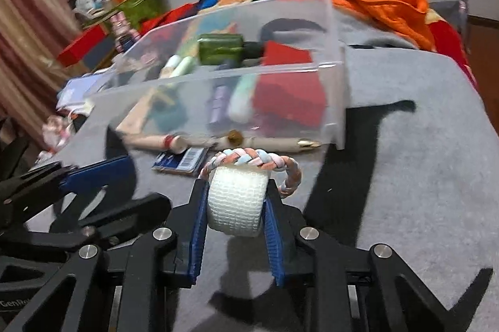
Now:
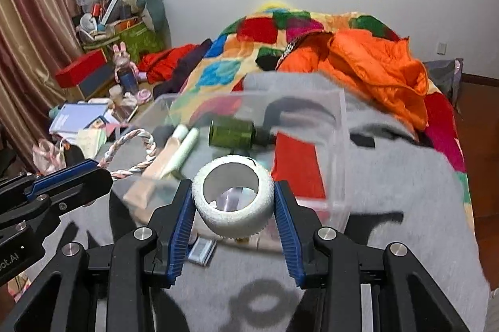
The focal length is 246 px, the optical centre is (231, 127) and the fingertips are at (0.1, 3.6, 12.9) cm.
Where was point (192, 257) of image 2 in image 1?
[181, 167]
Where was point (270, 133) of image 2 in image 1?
[262, 45]
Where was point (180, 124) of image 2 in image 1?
[174, 55]
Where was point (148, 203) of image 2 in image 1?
[143, 128]
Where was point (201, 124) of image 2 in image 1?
[193, 50]
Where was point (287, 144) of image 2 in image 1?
[278, 50]
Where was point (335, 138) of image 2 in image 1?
[329, 41]
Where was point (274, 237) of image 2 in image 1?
[269, 136]
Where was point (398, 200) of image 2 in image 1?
[407, 92]
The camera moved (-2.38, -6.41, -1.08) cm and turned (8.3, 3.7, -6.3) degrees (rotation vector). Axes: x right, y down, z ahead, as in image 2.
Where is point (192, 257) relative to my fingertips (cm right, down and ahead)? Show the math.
In image 1: (181, 167)
Lens distortion: too large to triangulate
Depth by eye: about 20.5 cm
Right of the camera: about -3.7 cm
Down from the camera: about 12.2 cm
From the fingertips = (right, down, depth) - fingertips = (-3.7, 12.2, 20.5) - (0.1, 3.6, 12.9) = (-3.8, 8.6, 7.6) cm
Between the fingers? no
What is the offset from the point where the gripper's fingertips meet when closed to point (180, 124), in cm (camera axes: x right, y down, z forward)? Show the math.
In image 1: (174, 55)
Lens distortion: too large to triangulate
Depth by eye: about 37.7 cm
Right of the camera: about -7.9 cm
Down from the camera: about -0.3 cm
From the fingertips = (right, down, depth) - fingertips = (-7.9, -0.3, 37.7) - (0.1, 3.6, 12.9) = (-8.0, -3.9, 24.8) cm
Between the fingers? no
